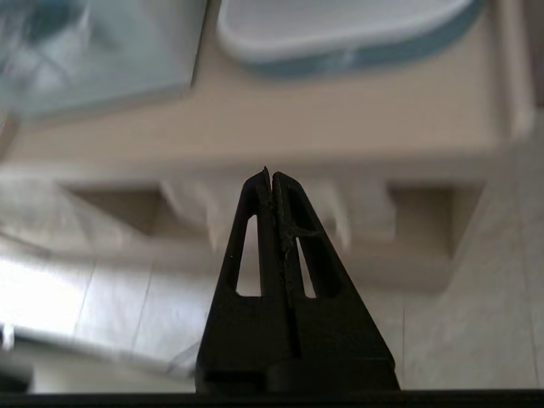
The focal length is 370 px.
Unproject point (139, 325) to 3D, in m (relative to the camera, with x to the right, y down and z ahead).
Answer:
(-0.542, 0.495, 1.465)

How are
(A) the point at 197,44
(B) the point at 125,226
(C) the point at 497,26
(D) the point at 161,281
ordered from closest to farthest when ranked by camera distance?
(C) the point at 497,26, (A) the point at 197,44, (B) the point at 125,226, (D) the point at 161,281

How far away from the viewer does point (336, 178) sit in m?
0.476

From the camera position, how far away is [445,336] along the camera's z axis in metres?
1.132

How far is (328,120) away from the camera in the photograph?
0.490m

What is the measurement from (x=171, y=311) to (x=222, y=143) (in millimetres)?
1087

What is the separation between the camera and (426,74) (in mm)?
467

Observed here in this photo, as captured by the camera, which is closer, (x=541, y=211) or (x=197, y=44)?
(x=197, y=44)

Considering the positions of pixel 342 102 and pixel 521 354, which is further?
pixel 521 354

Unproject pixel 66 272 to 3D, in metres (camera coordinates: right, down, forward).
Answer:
(-0.991, 0.330, 1.693)

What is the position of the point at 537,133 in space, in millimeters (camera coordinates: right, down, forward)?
(815, -218, 1210)

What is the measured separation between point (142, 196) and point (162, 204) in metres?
0.086

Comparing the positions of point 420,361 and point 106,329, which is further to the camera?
point 106,329

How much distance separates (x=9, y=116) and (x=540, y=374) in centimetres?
142.6

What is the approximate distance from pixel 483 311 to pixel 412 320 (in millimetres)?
195

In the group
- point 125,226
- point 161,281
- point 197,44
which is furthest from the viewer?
point 161,281

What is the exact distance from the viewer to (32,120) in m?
0.723

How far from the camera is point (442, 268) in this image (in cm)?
83.7

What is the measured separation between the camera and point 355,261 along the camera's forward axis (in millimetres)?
880

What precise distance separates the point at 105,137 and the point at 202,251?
48.7 cm

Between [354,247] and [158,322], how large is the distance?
0.927 metres

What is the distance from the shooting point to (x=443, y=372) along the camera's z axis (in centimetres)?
111.1

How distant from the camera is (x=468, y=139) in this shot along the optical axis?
418 mm
